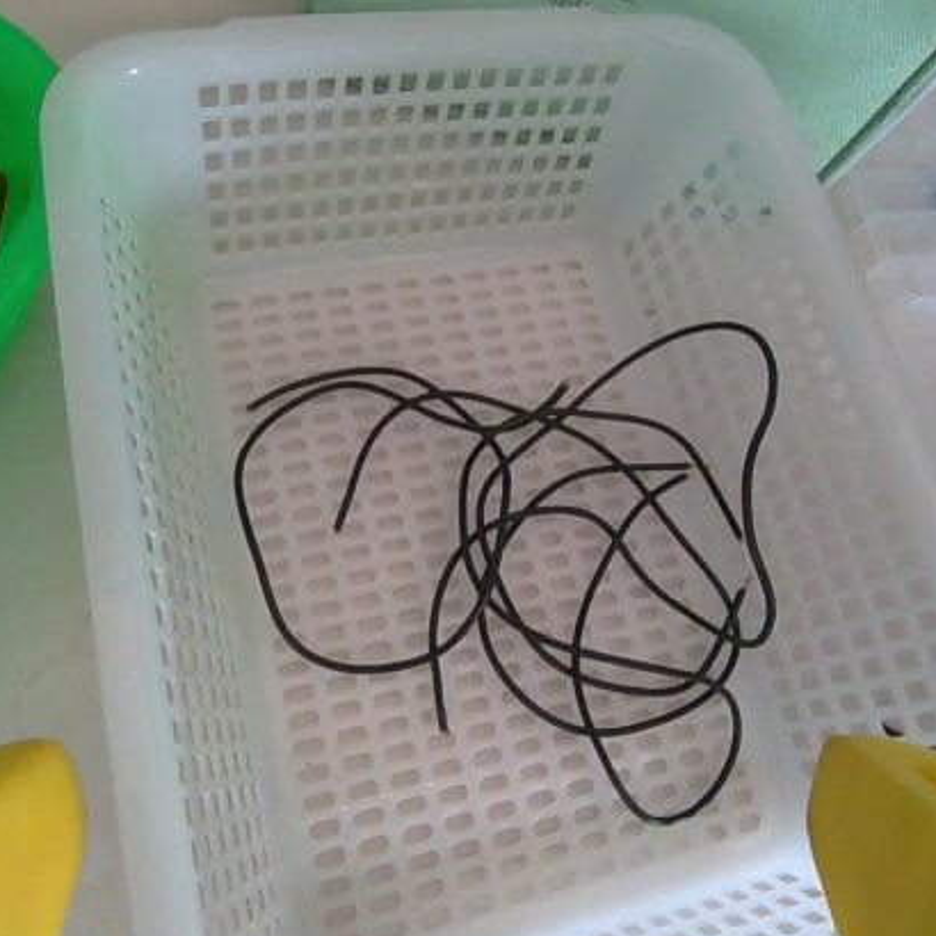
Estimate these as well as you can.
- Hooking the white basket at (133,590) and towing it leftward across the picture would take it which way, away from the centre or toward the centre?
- away from the centre
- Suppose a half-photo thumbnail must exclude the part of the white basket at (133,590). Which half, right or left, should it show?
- right
